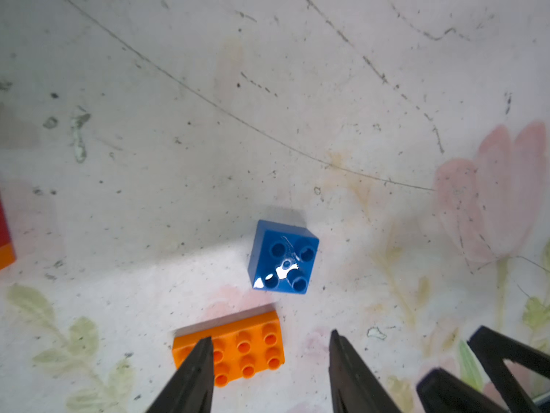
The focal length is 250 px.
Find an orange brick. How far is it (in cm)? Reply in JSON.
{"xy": [249, 352], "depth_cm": 14.9}
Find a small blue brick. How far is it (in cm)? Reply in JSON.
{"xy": [285, 245], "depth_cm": 12.5}
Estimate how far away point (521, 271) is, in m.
0.21
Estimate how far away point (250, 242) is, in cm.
14.5
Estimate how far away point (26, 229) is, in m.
0.12
